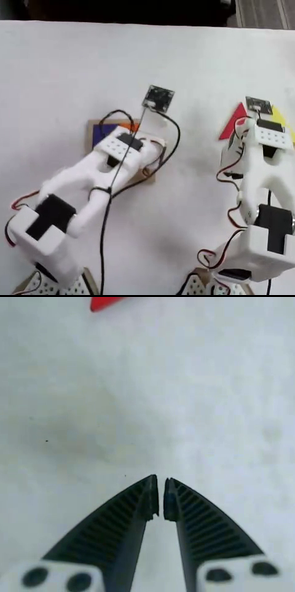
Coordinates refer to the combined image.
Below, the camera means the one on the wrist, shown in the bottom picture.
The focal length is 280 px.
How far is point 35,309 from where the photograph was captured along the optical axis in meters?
0.104

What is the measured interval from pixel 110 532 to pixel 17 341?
0.264 feet

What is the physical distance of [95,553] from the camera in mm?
86

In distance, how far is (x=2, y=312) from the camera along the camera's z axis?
0.106 m

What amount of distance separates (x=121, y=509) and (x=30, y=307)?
8.1cm

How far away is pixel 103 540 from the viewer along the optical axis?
0.299 feet

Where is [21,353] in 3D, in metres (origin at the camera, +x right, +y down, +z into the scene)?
(-0.049, -0.036, 0.115)

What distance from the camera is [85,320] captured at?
0.105 m

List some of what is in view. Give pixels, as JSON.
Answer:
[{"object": "red triangle", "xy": [107, 302]}]

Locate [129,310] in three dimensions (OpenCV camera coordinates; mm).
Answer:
(-6, -49, 102)

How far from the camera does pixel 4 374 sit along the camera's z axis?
4.74 inches

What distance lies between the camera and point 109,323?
0.344 feet

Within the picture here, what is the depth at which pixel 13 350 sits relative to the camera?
0.114 meters
